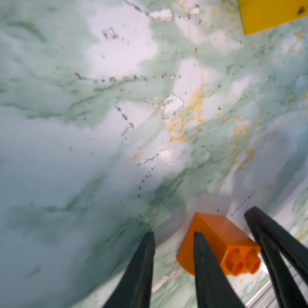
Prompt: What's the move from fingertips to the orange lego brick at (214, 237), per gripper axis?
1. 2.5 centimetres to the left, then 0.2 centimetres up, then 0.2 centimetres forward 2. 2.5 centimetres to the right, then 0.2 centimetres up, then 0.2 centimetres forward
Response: 2

